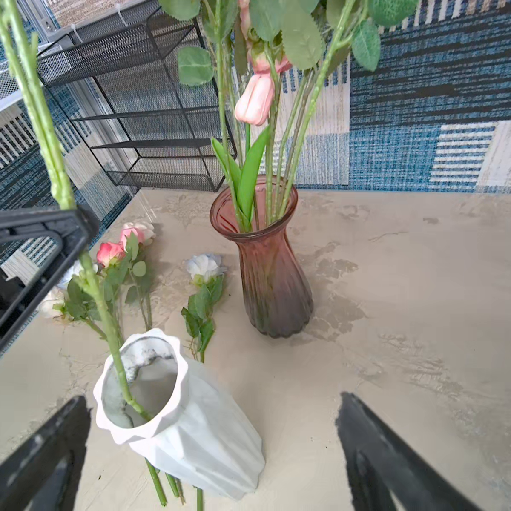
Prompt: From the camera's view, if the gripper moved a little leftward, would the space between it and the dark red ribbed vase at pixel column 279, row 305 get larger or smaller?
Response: Larger.

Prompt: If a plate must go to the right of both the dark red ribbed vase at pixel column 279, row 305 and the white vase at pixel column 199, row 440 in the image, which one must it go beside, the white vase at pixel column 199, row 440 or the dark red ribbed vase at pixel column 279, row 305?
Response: The dark red ribbed vase.

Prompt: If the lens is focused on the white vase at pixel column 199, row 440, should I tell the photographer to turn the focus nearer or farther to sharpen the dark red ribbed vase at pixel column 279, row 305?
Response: Farther.

